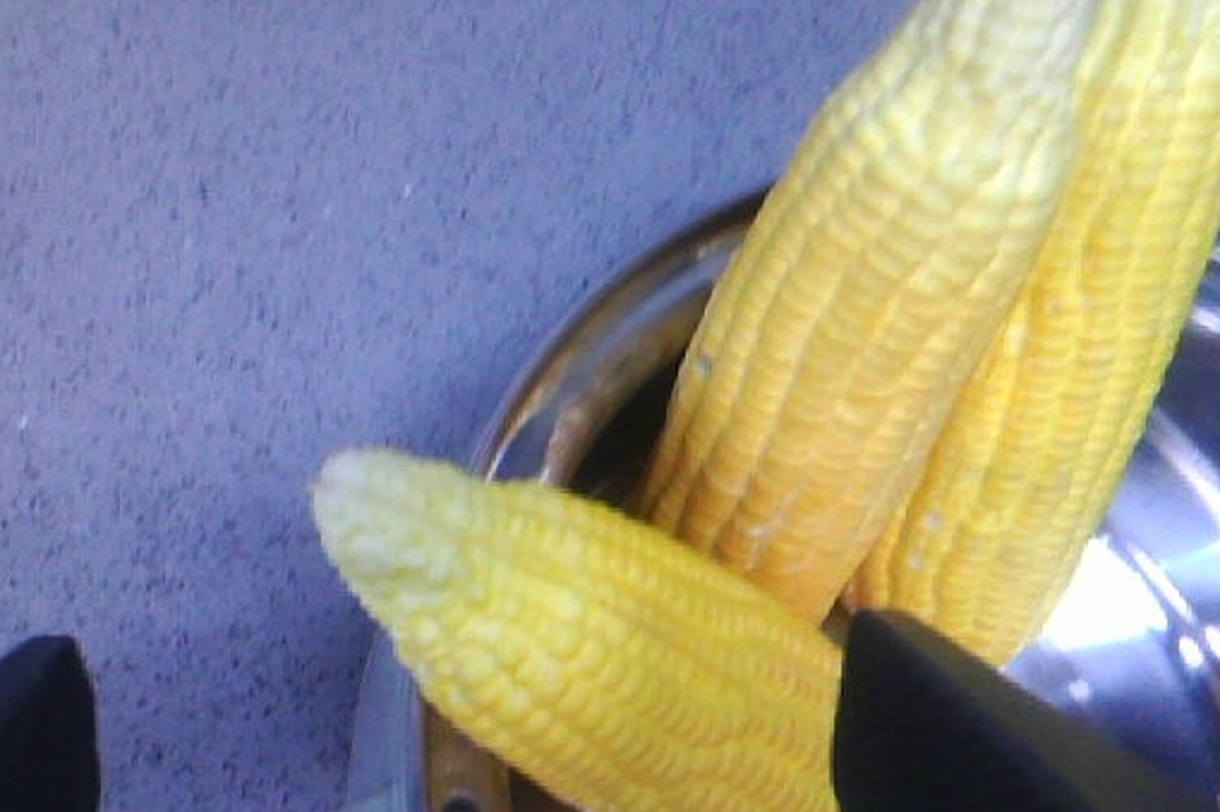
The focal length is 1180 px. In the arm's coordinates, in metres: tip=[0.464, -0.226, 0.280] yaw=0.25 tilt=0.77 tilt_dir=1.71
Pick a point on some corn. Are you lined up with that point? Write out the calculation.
Corn: at (574, 638)
Going straight down, the gripper lands at: (401, 765)
Offset right in the picture ≈ 0.021 m
Offset up in the picture ≈ 0.014 m
Picture right, in the arm's axes = (cos(yaw), sin(yaw)) = (cos(0.25), sin(0.25)) = (0.969, 0.247)
Picture up, in the arm's axes = (-sin(yaw), cos(yaw)) = (-0.247, 0.969)
Move = offset right · picture right + offset up · picture up = 0.021 · (0.969, 0.247) + 0.014 · (-0.247, 0.969) = (0.017, 0.019) m
Target = tip + move = (0.464, -0.226) + (0.017, 0.019) = (0.481, -0.207) m
Length of the move = √(0.017² + 0.019²) = 0.025 m
Lined up (within 0.02 m)? 0.025 ≥ 0.02, so no
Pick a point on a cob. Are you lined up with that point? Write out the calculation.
Cob: at (861, 298)
Going straight down, the gripper lands at: (401, 765)
Offset right in the picture ≈ 0.068 m
Offset up in the picture ≈ 0.067 m
Picture right, in the arm's axes = (cos(yaw), sin(yaw)) = (cos(0.25), sin(0.25)) = (0.969, 0.247)
Picture up, in the arm's axes = (-sin(yaw), cos(yaw)) = (-0.247, 0.969)
Move = offset right · picture right + offset up · picture up = 0.068 · (0.969, 0.247) + 0.067 · (-0.247, 0.969) = (0.049, 0.082) m
Target = tip + move = (0.464, -0.226) + (0.049, 0.082) = (0.513, -0.144) m
Length of the move = √(0.049² + 0.082²) = 0.096 m
Lined up (within 0.02 m)? 0.096 ≥ 0.02, so no
